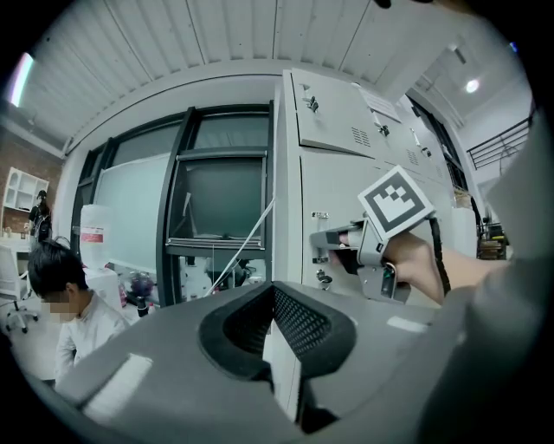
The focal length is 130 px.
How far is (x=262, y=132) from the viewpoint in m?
1.24

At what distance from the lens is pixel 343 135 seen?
0.31 m

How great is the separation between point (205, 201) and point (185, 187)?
25.9 centimetres

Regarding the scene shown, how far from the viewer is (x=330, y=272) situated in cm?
27.2

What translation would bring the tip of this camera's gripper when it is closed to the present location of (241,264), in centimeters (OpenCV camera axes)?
(-35.2, 39.2, 115.9)

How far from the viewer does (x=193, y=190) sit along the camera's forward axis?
1104 mm

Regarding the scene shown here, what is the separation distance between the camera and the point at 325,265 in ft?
0.90

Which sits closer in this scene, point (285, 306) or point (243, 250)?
point (285, 306)

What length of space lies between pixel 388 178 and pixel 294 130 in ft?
0.93

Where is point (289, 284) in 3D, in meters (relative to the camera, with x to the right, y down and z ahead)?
(0.012, 0.052, 0.102)

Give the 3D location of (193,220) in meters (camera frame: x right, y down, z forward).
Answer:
(-0.766, -0.004, 1.113)

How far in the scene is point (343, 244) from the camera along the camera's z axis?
0.17 metres

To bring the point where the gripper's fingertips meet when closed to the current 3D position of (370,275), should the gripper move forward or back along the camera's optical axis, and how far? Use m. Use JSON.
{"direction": "forward", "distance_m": 0.033}

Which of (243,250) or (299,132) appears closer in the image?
(299,132)

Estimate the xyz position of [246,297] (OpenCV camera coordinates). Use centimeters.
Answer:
(-2.0, 5.2, 8.2)

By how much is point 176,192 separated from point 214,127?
0.87m

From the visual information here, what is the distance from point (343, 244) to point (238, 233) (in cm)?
104.6

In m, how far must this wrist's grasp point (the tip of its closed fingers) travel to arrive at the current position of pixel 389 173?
0.17

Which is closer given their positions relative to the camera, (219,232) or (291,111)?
(291,111)

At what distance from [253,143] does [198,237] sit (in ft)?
3.53

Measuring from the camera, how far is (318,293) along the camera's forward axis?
0.09 meters

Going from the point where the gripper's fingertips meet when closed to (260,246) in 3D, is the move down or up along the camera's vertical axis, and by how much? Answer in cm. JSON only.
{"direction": "down", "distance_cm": 14.2}

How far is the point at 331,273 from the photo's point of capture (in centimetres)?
27.2

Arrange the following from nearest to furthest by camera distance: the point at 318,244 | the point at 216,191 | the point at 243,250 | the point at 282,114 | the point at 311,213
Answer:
the point at 318,244, the point at 311,213, the point at 282,114, the point at 243,250, the point at 216,191

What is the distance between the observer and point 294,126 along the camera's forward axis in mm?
311

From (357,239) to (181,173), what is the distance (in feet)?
4.65

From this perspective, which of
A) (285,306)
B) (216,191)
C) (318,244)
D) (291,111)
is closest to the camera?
(285,306)
